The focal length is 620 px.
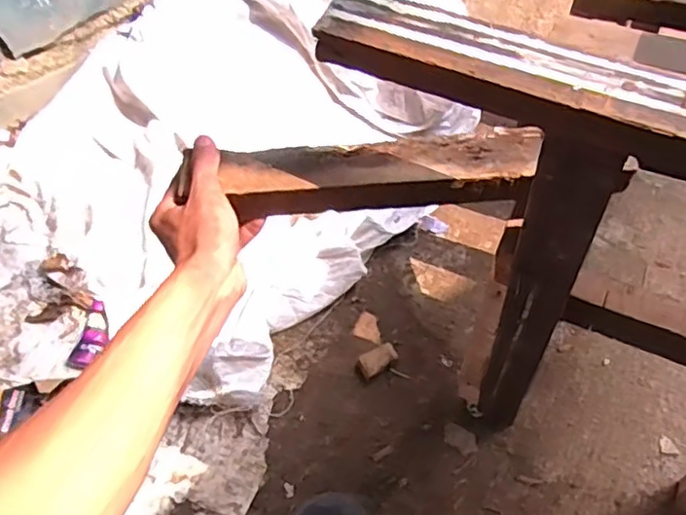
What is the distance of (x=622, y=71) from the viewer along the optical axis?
388 mm

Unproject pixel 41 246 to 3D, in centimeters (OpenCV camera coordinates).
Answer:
(-52.5, -1.7, 111.9)

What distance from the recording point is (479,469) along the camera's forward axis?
83.4 centimetres

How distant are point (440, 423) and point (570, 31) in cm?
54.5

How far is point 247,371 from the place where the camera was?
89.9 centimetres

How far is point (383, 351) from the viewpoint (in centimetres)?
92.1

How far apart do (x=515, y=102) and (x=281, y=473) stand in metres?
0.644

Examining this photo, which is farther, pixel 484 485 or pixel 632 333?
pixel 484 485

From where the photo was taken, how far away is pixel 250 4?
1.173 m

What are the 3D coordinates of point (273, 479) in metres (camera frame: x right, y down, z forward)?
(-0.095, 0.309, 0.856)

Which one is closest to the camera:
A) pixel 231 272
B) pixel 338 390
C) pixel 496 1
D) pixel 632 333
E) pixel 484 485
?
pixel 231 272

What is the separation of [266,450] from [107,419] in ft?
1.742

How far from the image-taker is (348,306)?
996 millimetres

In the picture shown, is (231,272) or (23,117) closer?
(231,272)

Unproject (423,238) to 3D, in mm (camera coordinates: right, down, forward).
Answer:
(137, -32, 1035)

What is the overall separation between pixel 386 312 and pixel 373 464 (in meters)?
0.243

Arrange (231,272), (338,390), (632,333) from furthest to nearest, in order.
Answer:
(338,390)
(632,333)
(231,272)

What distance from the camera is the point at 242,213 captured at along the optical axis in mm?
528

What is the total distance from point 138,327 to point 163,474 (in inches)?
21.12

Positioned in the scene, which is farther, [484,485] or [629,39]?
[484,485]

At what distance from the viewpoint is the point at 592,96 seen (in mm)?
379

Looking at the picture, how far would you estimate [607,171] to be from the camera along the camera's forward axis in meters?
0.419

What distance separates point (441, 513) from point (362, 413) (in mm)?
179
